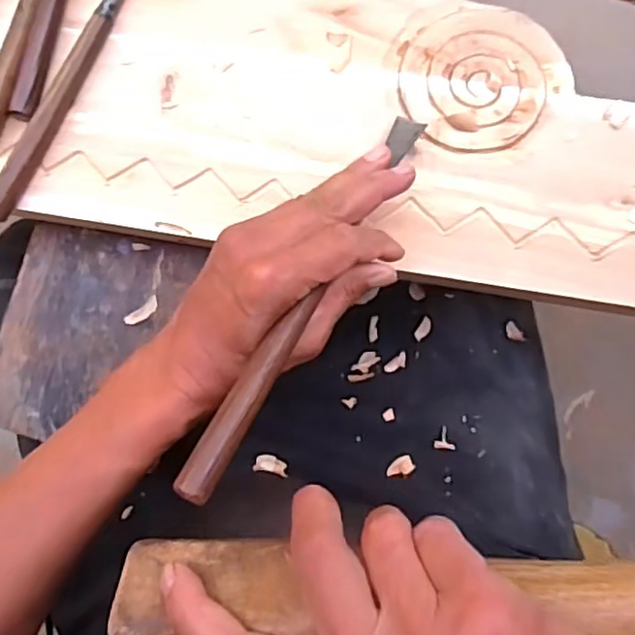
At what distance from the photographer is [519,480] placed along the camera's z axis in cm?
47.5

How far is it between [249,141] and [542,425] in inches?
11.80

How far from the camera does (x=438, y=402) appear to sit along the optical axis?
0.488 metres

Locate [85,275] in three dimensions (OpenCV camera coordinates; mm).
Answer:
(-179, -32, 469)

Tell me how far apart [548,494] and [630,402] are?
24.43 inches

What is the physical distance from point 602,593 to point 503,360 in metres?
0.269

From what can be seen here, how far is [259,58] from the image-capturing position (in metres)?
0.411

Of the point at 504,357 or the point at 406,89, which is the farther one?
the point at 504,357

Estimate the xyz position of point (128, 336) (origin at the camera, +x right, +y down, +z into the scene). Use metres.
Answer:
(-0.144, 0.014, 0.469)

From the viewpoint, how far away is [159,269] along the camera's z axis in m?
0.468

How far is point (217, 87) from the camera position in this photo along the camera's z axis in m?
0.411

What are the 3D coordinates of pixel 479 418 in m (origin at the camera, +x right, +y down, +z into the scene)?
(0.114, 0.070, 0.479)

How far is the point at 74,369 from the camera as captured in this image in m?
0.469

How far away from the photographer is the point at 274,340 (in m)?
0.328

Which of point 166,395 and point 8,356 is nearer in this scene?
point 166,395

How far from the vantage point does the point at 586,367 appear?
1019mm

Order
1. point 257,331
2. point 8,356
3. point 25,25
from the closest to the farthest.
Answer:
point 257,331 → point 25,25 → point 8,356

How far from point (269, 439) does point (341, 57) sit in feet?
0.948

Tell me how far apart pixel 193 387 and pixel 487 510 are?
0.240m

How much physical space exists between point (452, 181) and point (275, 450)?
0.792ft

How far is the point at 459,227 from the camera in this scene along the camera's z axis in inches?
16.21

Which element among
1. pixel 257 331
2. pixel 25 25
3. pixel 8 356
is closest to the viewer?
pixel 257 331

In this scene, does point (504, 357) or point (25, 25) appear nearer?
point (25, 25)
